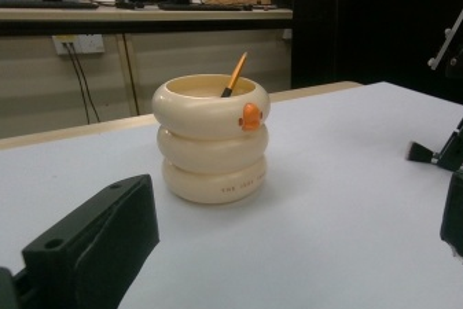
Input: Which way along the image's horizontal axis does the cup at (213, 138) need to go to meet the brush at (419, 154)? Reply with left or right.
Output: right
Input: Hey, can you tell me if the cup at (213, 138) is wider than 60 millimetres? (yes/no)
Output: Yes
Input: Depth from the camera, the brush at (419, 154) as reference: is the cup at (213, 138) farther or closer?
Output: closer
